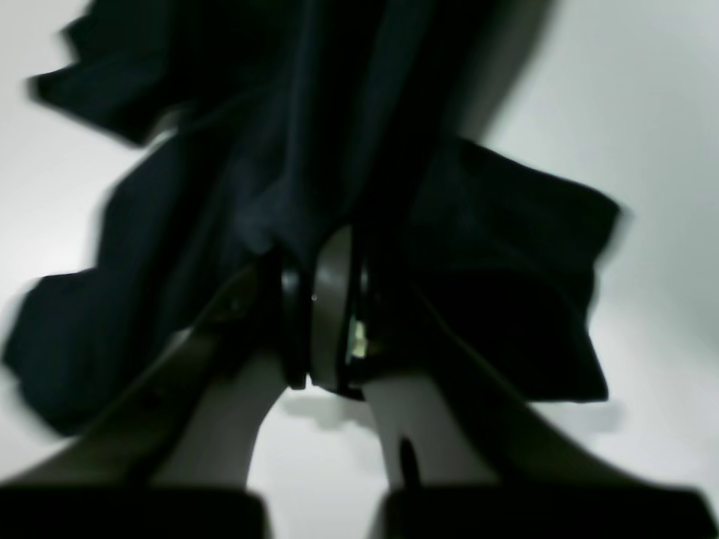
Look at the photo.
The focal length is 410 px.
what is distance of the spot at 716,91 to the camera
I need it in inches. 9.3 in
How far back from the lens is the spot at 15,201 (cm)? 28.4 cm
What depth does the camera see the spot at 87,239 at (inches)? 10.7 in
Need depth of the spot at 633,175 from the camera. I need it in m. 0.240 m
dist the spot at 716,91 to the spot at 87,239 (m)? 0.394 m
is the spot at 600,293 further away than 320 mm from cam No
